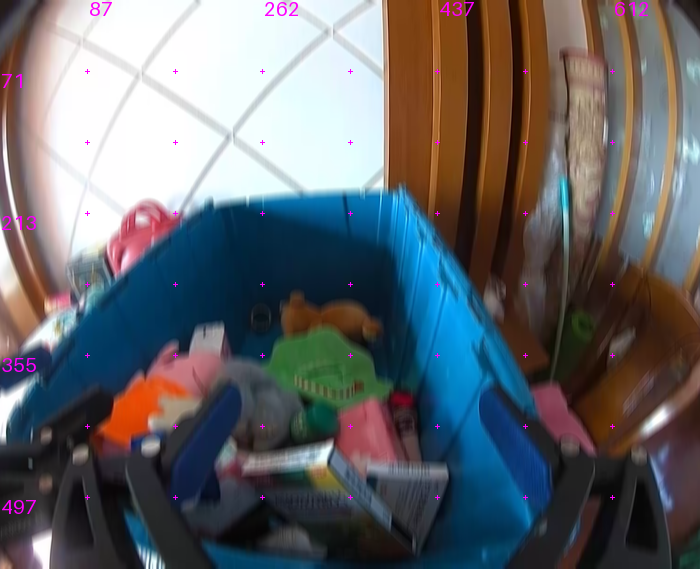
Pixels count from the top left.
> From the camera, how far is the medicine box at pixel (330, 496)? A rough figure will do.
Maybe 6in.
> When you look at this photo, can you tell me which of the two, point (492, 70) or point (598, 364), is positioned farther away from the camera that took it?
Point (598, 364) is further.
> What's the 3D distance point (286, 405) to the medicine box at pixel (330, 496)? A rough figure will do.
Just about 6in.
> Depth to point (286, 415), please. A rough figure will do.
Around 12in.
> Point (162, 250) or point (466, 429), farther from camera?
Point (162, 250) is more distant.
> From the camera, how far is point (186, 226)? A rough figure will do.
I'd estimate 17in.
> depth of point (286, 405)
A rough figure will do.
About 12in.
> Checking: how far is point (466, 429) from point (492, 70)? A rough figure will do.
Estimated: 32in.
